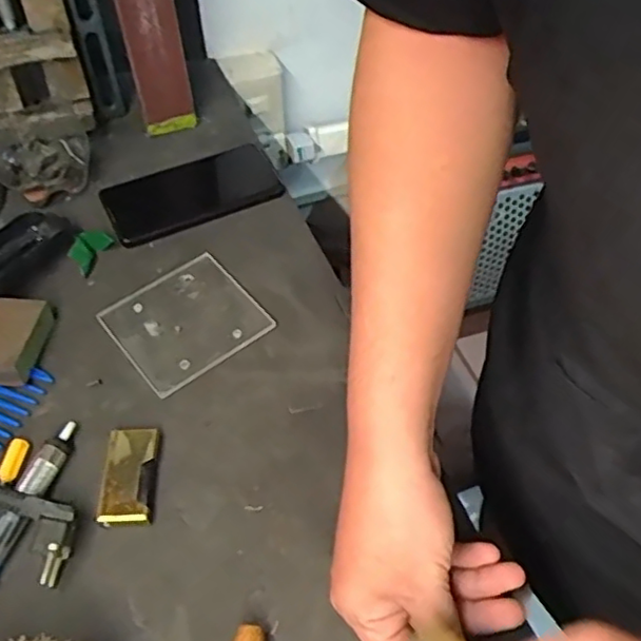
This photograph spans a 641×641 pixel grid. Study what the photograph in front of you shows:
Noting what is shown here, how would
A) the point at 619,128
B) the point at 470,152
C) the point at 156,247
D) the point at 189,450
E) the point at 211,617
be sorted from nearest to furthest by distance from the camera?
the point at 619,128 < the point at 470,152 < the point at 211,617 < the point at 189,450 < the point at 156,247

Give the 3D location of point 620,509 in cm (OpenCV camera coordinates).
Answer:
(20.7, 13.1, 46.5)

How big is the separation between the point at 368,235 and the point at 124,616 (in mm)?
283

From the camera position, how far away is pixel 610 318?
0.322 metres

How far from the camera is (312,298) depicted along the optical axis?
0.589 metres

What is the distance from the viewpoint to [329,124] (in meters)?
0.862

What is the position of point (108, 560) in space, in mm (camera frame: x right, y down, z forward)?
(-140, 158, 445)

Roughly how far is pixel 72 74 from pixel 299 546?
20.01 inches

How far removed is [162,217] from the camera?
63.3 centimetres

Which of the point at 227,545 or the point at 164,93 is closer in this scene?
the point at 227,545

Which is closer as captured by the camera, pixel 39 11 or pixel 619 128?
pixel 619 128

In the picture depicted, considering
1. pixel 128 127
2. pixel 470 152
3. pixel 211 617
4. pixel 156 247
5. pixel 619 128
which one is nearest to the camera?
pixel 619 128

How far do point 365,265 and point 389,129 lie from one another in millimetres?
76

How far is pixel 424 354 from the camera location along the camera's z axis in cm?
38.3

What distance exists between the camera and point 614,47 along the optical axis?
230 mm

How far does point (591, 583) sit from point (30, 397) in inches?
18.67

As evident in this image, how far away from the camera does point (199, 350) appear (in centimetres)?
54.5

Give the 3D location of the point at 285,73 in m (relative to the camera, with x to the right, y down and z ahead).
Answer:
(-0.042, -0.295, 0.803)

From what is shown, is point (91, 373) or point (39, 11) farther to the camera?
point (39, 11)

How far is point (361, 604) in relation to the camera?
0.385 m

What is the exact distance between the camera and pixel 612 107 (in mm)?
244

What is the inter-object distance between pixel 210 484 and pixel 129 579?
0.080 metres

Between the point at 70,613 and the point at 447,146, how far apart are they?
1.200 ft
